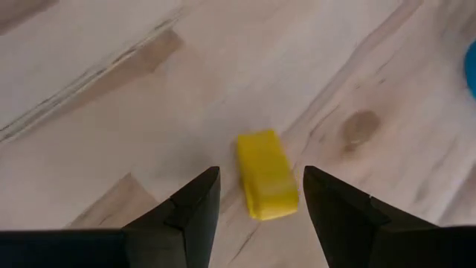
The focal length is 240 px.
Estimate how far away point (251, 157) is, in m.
0.110
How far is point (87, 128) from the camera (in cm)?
11.4
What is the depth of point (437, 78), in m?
0.155
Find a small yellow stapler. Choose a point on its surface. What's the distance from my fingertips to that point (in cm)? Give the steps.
Where the fingertips would meet: at (266, 174), depth ≈ 10.9 cm
Small yellow stapler: at (265, 176), depth ≈ 10.5 cm
Forward = object depth - fingertip depth = 10.5 - 10.9 = -0.4 cm
Right of the fingertips ≈ -0.1 cm
Down from the fingertips ≈ 0.0 cm
Total distance = sqrt(forward^2 + right^2 + down^2) = sqrt((-0.4)^2 + (-0.1)^2 + 0.0^2) = 0.4 cm
